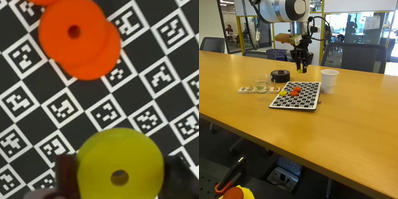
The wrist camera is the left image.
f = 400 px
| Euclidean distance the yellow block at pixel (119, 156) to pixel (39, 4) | 10.3 centimetres. |
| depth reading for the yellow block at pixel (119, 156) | 16.4 centimetres. |
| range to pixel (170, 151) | 27.7 centimetres. |
